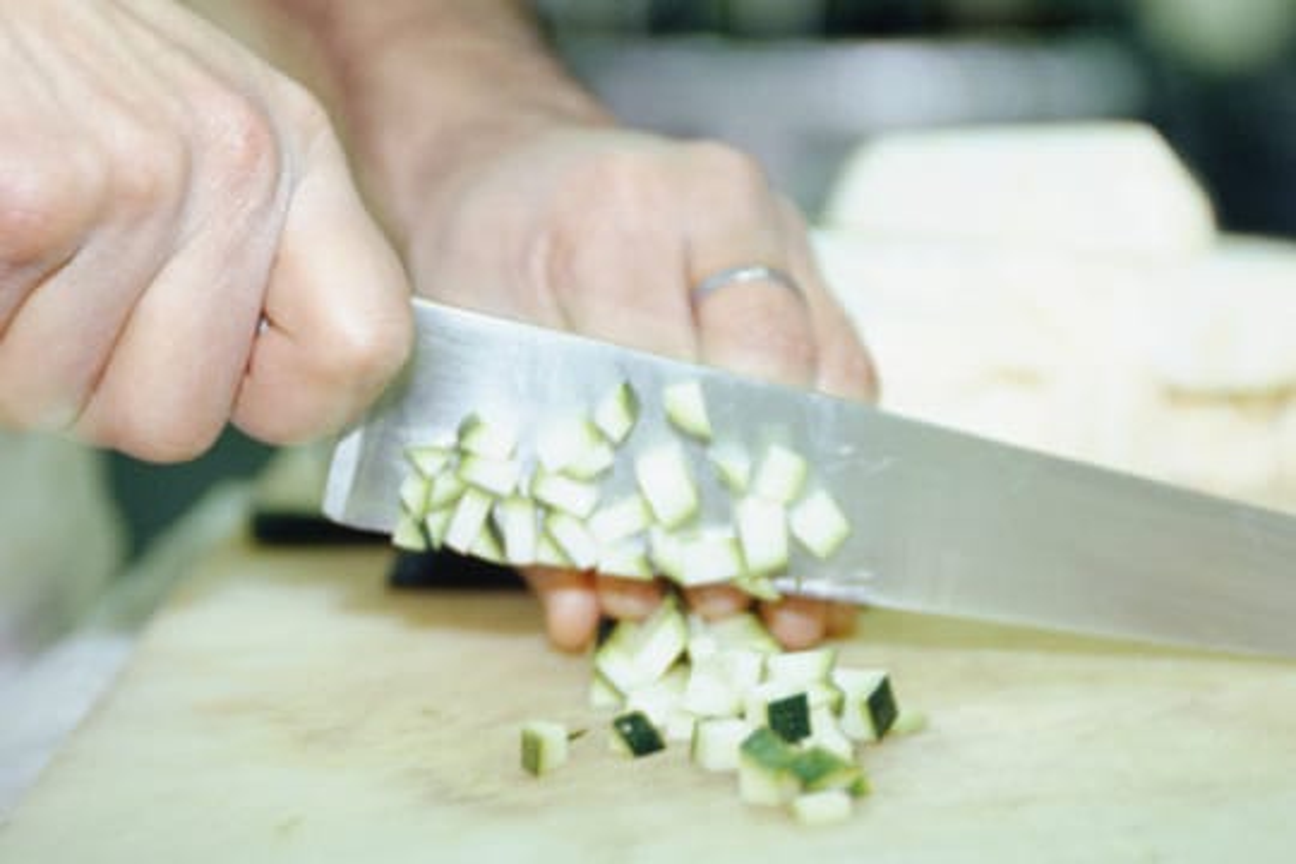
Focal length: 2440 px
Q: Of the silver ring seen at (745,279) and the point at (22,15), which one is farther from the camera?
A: the silver ring seen at (745,279)
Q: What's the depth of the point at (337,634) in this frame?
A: 51.0cm
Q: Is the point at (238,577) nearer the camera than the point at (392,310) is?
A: no
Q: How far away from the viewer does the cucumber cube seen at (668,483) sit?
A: 46.1cm
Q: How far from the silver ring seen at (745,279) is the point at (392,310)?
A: 10.5cm
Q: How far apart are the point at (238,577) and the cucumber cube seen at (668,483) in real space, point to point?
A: 13.4cm
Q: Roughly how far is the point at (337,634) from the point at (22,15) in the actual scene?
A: 17.4cm
